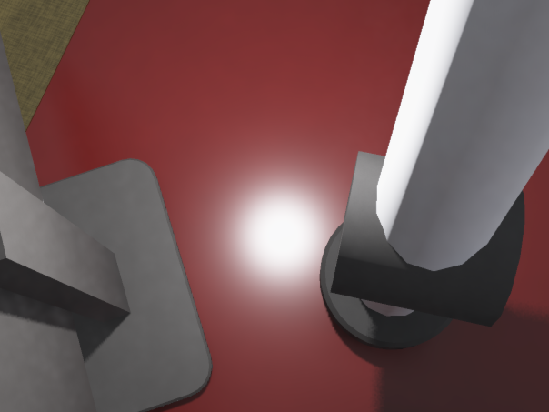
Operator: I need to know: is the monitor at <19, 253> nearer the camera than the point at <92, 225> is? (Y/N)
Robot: Y
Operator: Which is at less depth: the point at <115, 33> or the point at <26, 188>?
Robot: I'd say the point at <26, 188>.
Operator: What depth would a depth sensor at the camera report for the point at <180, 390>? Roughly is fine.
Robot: 24 inches or so.
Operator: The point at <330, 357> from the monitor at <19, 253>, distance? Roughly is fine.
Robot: About 12 inches.
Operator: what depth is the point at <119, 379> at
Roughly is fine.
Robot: Close to 24 inches.
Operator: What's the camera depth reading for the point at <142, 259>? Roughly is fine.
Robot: The depth is 25 inches.
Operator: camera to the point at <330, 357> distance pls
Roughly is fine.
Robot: Roughly 24 inches from the viewpoint.
